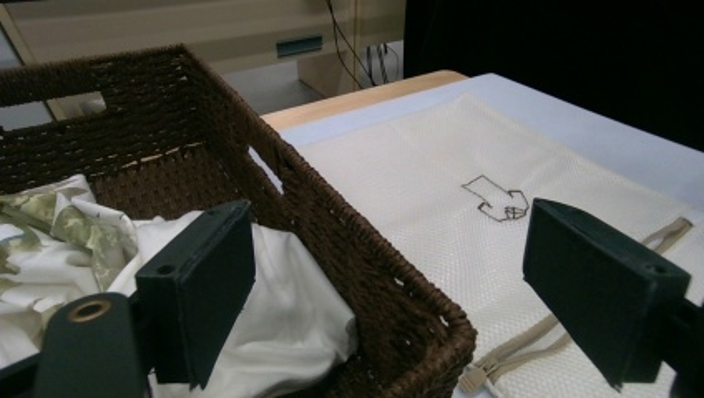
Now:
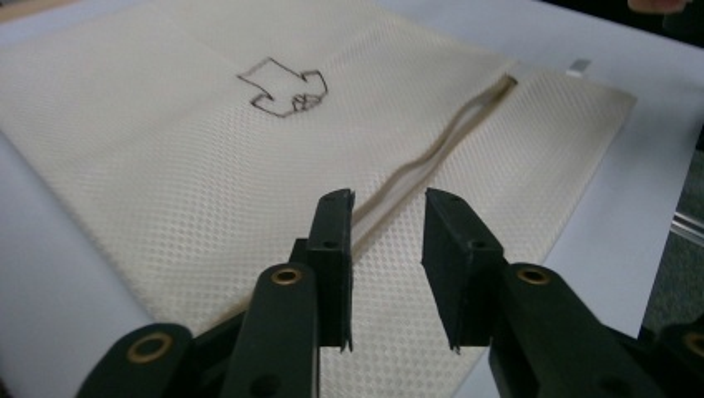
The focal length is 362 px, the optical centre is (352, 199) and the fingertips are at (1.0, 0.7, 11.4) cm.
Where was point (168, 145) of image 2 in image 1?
[427, 228]
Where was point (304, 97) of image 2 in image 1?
[513, 208]
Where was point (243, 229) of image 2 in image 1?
[491, 293]
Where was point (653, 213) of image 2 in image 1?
out of view
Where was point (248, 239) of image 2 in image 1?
[496, 301]
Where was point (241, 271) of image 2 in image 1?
[497, 320]
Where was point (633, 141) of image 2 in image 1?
out of view
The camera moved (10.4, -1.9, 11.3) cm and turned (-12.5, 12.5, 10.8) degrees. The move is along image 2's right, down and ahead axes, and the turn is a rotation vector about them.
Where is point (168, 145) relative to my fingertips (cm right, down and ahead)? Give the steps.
Same point in image 1: (427, 228)
Lens distortion: small
Corrected for the turn = (427, 228) rotated by (12.5, -12.5, -10.8) degrees = (344, 142)
Disparity in x = 344 - 168 = 176 px
Pixels from centre = 344 - 352 = -8 px
Depth = (focal length * move right - pixels from centre * move ahead) / disparity = (362 * 10.4 - (-8) * 11.3) / 176 = (3764.8 - (-90.4)) / 176 = 3855.2 / 176 = 21.9 cm
Right of the camera = (x - centre x) * depth / focal length = (168 - 352) * 21.9 / 362 = -11.1 cm
Down from the camera = (y - centre y) * depth / focal length = (145 - 199) * 21.9 / 362 = -3.3 cm
From the fingertips = (right, down, depth) - fingertips = (-11.1, -3.3, 21.9) - (1.0, 0.7, 11.4) = (-12.1, -4.0, 10.5) cm
Between the fingers? no
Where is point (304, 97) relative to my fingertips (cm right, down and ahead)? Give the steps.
Same point in image 1: (513, 208)
Lens distortion: small
Corrected for the turn = (513, 208) rotated by (12.5, -12.5, -10.8) degrees = (420, 108)
Disparity in x = 420 - 304 = 116 px
Pixels from centre = 420 - 352 = 68 px
Depth = (focal length * move right - pixels from centre * move ahead) / disparity = (362 * 10.4 - 68 * 11.3) / 116 = (3764.8 - 768.4) / 116 = 2996.4 / 116 = 25.8 cm
Right of the camera = (x - centre x) * depth / focal length = (304 - 352) * 25.8 / 362 = -3.4 cm
Down from the camera = (y - centre y) * depth / focal length = (97 - 199) * 25.8 / 362 = -7.3 cm
From the fingertips = (right, down, depth) - fingertips = (-3.4, -7.3, 25.8) - (1.0, 0.7, 11.4) = (-4.4, -8.0, 14.4) cm
Between the fingers? no
